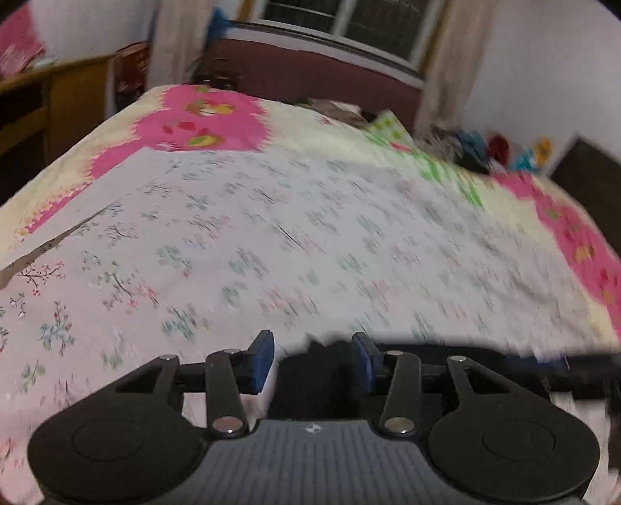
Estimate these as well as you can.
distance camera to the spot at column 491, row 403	5.9 centimeters
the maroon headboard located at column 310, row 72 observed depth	162.5 centimeters
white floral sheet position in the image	column 271, row 241
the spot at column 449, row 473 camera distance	3.9 centimeters
